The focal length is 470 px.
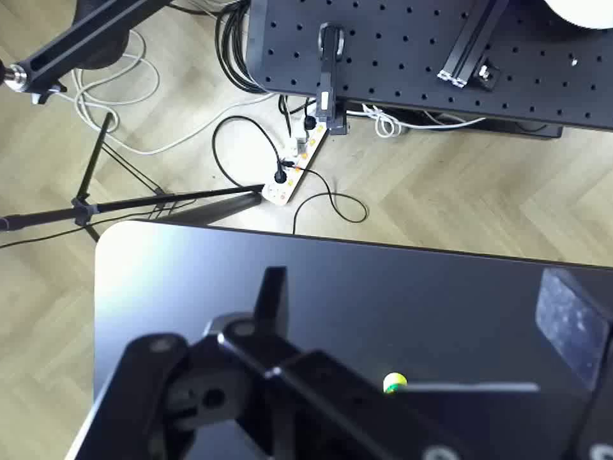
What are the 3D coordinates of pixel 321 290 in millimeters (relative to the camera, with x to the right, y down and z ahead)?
(20, 78, 605)

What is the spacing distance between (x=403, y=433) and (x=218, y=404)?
57 mm

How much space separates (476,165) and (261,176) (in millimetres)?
639

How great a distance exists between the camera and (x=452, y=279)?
1.892 ft

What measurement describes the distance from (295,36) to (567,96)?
0.32 meters

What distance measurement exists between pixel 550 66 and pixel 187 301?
1.748 feet

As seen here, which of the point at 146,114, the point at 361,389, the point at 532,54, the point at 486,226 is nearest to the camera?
the point at 361,389

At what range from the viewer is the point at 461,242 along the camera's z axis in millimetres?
1351

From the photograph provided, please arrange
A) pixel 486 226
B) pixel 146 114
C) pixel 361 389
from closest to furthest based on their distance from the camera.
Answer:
pixel 361 389 < pixel 486 226 < pixel 146 114

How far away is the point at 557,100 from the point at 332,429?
1.837 ft

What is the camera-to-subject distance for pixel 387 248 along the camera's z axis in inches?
23.05

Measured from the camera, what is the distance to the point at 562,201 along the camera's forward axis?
1291 millimetres

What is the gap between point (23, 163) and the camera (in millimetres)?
1603

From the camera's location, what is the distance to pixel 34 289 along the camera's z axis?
5.354ft

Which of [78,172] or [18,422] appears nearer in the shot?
[78,172]

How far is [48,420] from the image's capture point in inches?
66.75

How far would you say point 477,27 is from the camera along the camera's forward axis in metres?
0.52

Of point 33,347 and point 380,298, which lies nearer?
point 380,298

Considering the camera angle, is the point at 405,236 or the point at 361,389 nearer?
the point at 361,389

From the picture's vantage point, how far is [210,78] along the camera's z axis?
145.0 centimetres

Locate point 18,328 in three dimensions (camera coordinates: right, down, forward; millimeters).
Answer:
(-990, 338, 1664)

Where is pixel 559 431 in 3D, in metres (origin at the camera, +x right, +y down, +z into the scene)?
(0.046, 0.036, 0.082)

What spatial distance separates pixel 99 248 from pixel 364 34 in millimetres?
444
